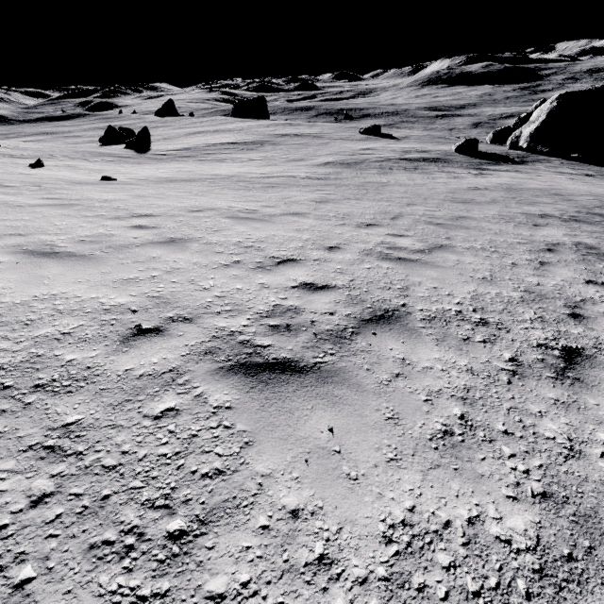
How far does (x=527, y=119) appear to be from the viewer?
127 ft

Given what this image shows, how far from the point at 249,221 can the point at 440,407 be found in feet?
20.6

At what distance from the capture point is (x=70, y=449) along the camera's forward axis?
1.91m

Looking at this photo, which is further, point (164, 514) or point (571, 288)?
point (571, 288)

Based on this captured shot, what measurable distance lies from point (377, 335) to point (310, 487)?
2023 millimetres

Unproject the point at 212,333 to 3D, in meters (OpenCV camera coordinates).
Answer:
(-0.95, 0.34, 3.21)

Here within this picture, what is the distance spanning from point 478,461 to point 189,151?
34628mm

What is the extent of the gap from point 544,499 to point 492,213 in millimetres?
11305

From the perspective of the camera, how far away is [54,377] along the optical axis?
2398 millimetres

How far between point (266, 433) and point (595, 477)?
8.06ft

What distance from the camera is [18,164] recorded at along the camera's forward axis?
1656cm

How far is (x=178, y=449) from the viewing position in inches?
79.0

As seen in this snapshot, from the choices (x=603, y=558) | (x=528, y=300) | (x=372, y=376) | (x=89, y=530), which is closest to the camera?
(x=89, y=530)

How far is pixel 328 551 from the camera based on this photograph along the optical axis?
1.62 m

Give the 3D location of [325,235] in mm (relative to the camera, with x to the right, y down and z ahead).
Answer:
(543, -1563, 7094)

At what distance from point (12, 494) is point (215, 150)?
33.7m

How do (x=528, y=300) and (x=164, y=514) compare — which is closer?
(x=164, y=514)

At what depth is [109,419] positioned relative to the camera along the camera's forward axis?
2135 millimetres

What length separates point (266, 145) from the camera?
32.3m

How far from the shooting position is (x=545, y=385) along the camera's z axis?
3088mm

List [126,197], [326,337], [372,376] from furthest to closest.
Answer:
[126,197], [326,337], [372,376]

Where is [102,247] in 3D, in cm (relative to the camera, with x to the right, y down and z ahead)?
(-335, -91, 507)
